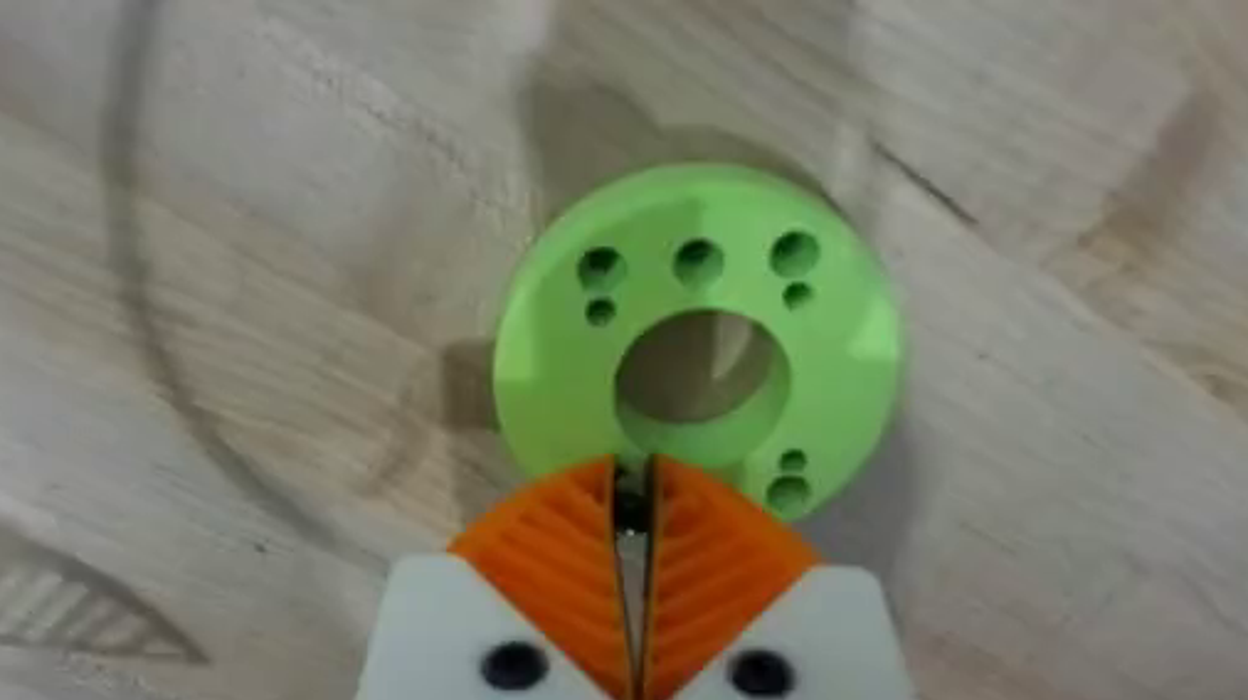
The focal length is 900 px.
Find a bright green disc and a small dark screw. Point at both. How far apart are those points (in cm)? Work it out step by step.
Bright green disc: at (694, 237), depth ≈ 17.5 cm
Small dark screw: at (514, 669), depth ≈ 14.3 cm
Difference across the image ≈ 8.2 cm
Depth difference = 17.5 - 14.3 = 3.2 cm
Total distance = sqrt(difference across the image^2 + depth difference^2) = sqrt(8.2^2 + 3.2^2) = 8.8 cm
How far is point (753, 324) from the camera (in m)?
0.203
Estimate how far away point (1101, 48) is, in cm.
17.9
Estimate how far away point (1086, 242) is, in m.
0.199
